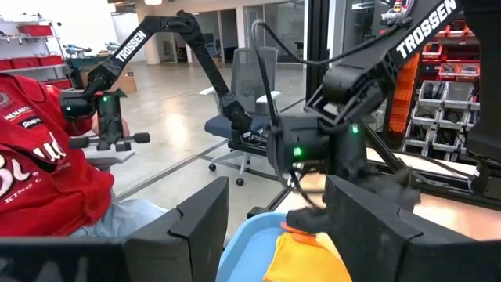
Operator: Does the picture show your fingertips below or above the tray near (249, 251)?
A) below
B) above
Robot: B) above
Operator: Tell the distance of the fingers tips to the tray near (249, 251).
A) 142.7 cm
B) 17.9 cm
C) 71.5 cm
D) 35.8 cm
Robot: D) 35.8 cm
